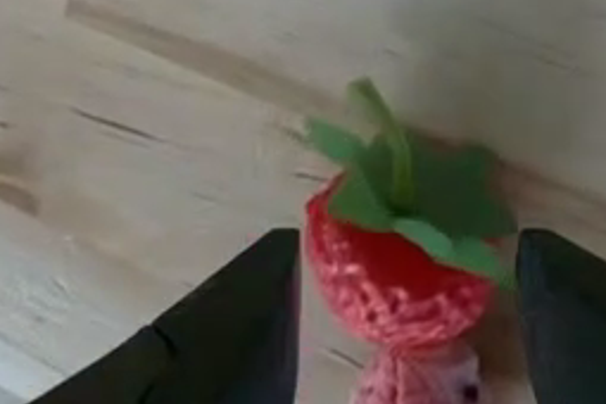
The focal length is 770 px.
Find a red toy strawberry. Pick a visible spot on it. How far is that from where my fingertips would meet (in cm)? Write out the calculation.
Where the fingertips would meet: pixel (425, 270), depth ≈ 11.0 cm
Red toy strawberry: pixel (407, 215), depth ≈ 12.1 cm
Forward = object depth - fingertip depth = 12.1 - 11.0 = 1.1 cm
Right of the fingertips ≈ -0.2 cm
Down from the fingertips ≈ -0.7 cm
Total distance = sqrt(forward^2 + right^2 + down^2) = sqrt(1.1^2 + (-0.2)^2 + (-0.7)^2) = 1.3 cm
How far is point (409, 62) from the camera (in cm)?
13.1
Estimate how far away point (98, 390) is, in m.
0.062
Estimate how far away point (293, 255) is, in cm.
9.6
